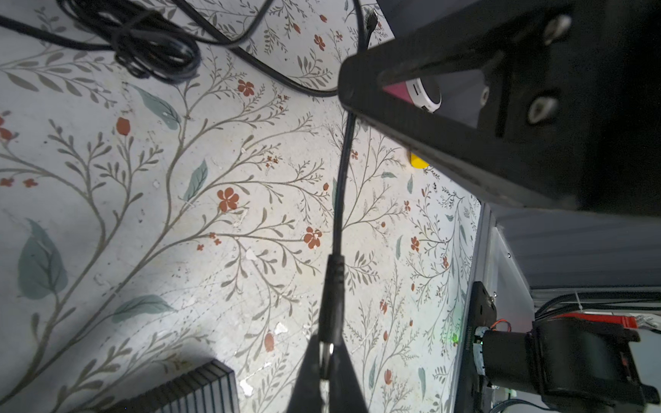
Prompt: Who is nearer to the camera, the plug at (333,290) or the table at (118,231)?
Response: It looks like the plug is nearer.

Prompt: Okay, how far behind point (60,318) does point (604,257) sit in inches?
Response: About 16.0 in.

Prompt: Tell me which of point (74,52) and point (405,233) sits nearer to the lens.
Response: That would be point (74,52).

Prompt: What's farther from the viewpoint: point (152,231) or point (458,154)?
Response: Point (152,231), by depth.

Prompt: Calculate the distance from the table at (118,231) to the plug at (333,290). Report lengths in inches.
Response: Best guess: 4.7 in.

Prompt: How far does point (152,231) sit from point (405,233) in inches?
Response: Somewhere around 10.2 in.

